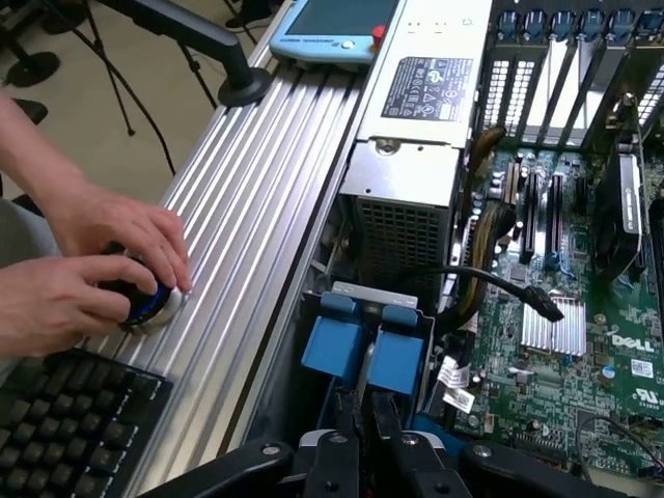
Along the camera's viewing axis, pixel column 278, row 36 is 58.1 centimeters out.
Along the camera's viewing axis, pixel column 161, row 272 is 38.2 centimeters out.
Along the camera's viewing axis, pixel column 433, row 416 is 23.3 centimeters out.
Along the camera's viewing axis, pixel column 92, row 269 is 33.8 centimeters out.
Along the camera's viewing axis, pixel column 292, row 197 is 46.1 centimeters out.
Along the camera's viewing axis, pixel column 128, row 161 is 181.5 centimeters out.
